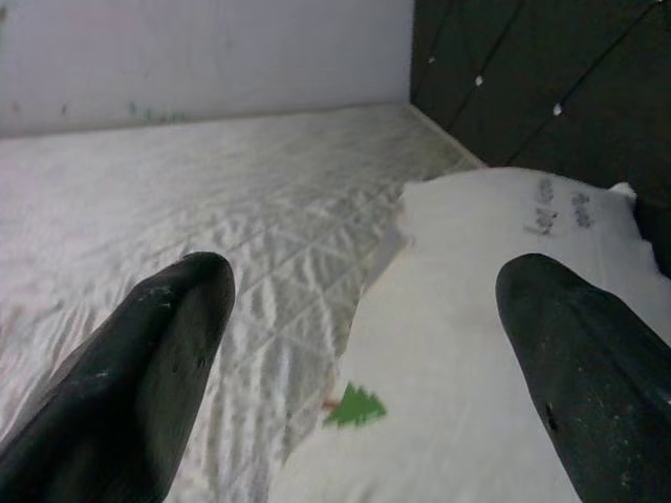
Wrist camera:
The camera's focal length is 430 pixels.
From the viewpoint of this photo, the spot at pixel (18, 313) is sixty centimetres away.
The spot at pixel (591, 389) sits seven centimetres from the camera.
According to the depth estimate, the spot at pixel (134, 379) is six centimetres from the camera.
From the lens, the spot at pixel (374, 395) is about thirty-two centimetres away.
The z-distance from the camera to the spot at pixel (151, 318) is seven centimetres.
